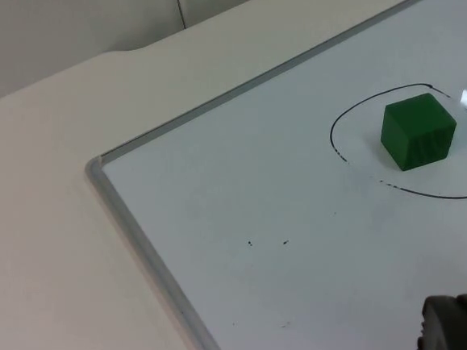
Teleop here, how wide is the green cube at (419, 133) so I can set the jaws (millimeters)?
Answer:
74 millimeters
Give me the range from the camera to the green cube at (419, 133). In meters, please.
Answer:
0.463 meters
